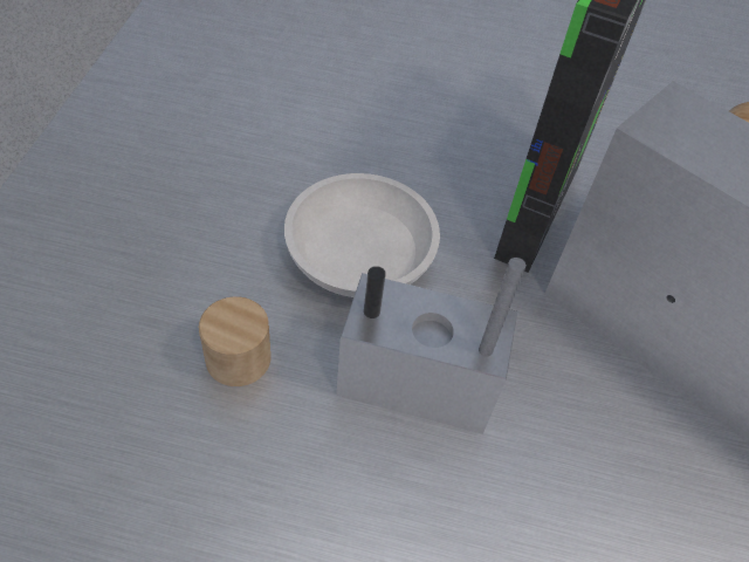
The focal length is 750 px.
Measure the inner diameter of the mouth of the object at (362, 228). 8 cm.
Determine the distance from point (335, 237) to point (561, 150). 14 cm.
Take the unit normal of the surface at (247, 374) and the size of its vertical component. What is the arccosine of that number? 90 degrees.
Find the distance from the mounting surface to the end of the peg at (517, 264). 6 cm.
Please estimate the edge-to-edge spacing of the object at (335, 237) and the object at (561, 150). 3 cm.
